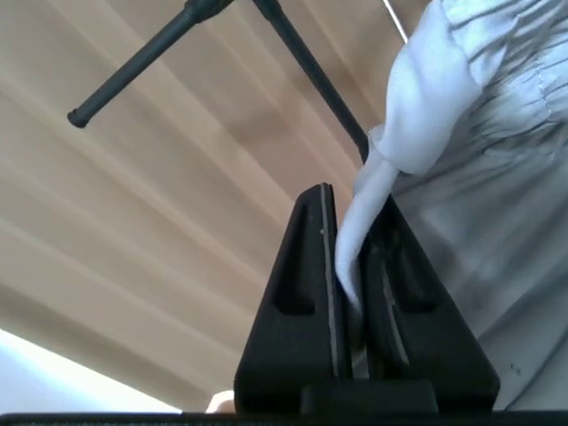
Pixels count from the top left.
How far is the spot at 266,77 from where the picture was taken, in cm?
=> Approx. 67 cm
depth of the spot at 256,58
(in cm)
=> Approx. 66 cm
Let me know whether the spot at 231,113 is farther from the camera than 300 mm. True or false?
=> True
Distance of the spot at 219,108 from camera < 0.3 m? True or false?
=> False
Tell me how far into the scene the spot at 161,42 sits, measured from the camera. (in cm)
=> Approx. 39 cm
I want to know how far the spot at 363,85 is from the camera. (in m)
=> Approx. 0.69 m
